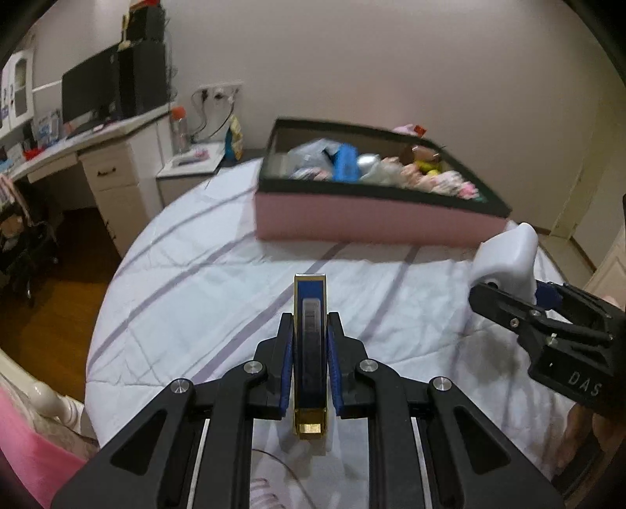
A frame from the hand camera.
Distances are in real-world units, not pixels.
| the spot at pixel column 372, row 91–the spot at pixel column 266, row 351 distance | 54 inches |
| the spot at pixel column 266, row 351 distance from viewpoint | 4 inches |
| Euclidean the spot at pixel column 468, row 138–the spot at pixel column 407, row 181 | 61 inches |
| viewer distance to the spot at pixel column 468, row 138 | 47 inches |
